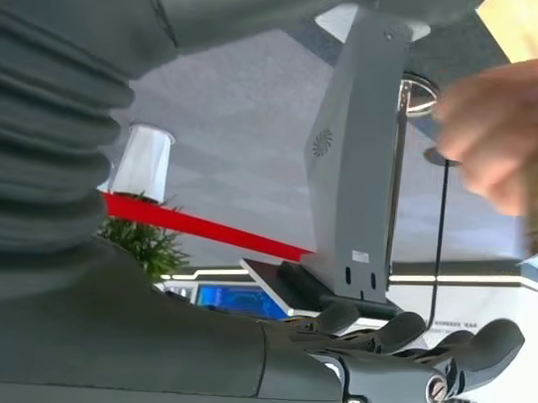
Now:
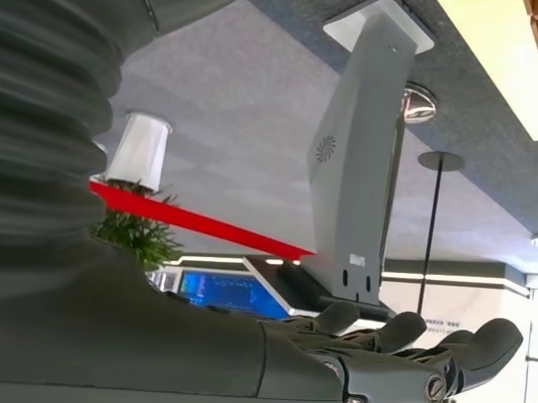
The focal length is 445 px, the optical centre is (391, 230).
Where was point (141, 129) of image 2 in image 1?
[143, 141]
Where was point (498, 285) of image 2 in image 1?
[515, 283]
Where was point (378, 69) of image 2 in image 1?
[374, 58]
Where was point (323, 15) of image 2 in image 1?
[314, 7]
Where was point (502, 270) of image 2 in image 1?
[518, 268]
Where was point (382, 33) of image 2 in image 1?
[375, 20]
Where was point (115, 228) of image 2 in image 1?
[121, 241]
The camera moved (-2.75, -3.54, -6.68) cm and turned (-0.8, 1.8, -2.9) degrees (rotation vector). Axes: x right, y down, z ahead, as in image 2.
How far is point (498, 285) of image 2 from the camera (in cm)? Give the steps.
Same point in image 1: (515, 283)
Lens distortion: small
Without the rotation = (515, 283) rotated by (0.8, -1.8, 2.9) degrees = (497, 282)
Disparity in y = 282 - 285 = -3 px, too small to triangulate
Depth: about 409.5 cm
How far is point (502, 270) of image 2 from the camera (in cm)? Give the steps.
Same point in image 1: (518, 268)
Lens distortion: small
Without the rotation = (518, 268) rotated by (0.8, -1.8, 2.9) degrees = (501, 267)
Disparity in y = 267 - 270 = -3 px, too small to triangulate
Depth: about 412.9 cm
